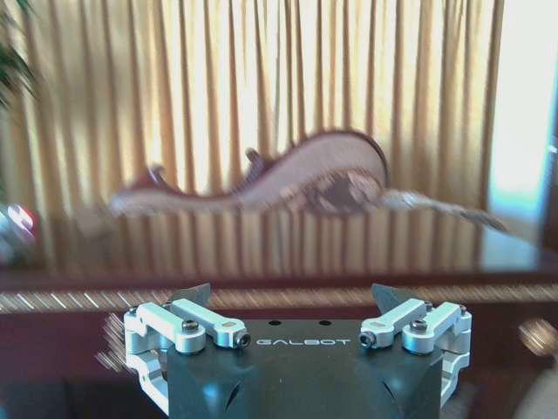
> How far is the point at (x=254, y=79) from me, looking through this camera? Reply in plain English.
I'd estimate 2.42 m.
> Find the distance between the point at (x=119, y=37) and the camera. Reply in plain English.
Looks like 2.37 m.
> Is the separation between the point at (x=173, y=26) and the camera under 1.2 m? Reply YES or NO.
NO
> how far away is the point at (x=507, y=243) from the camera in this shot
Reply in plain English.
Around 0.57 m.
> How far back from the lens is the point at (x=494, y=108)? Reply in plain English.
Its depth is about 2.48 m.
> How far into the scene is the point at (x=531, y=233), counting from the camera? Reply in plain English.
It's roughly 1.83 m from the lens.
